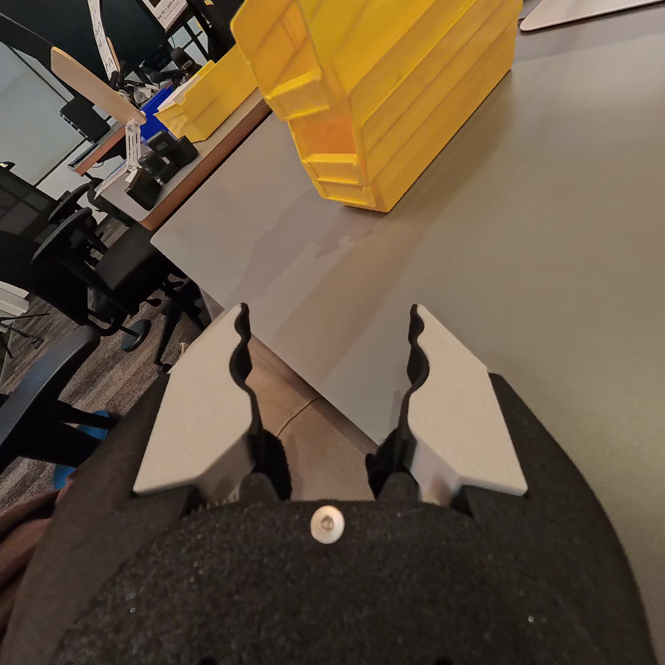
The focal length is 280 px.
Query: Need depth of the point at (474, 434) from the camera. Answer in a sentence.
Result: The distance between the camera and the point at (474, 434) comes out to 0.070 metres.
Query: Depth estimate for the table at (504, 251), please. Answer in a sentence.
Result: Measured from the camera, the table at (504, 251) is 0.235 metres away.
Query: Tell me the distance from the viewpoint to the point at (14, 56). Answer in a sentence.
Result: The point at (14, 56) sits 3.098 metres from the camera.
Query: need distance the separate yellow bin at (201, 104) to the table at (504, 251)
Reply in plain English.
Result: Straight-line distance, the separate yellow bin at (201, 104) to the table at (504, 251): 0.939 metres.
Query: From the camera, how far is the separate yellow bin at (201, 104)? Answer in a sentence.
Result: The separate yellow bin at (201, 104) has a depth from the camera of 0.780 metres.
